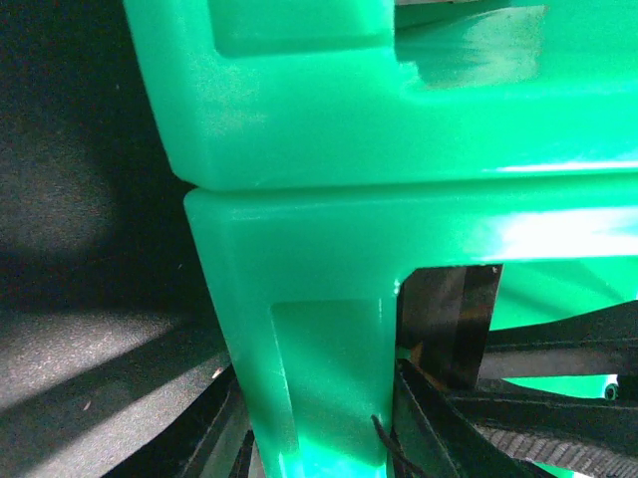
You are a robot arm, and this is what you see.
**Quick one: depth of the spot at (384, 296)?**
2.5 in

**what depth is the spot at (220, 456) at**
2.5 in

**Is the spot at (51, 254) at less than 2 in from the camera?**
No

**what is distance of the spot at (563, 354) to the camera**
3.6 in

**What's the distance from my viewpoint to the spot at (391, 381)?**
3.0 in

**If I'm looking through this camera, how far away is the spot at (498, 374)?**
4.0 in

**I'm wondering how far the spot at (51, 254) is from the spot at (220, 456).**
1.7 in

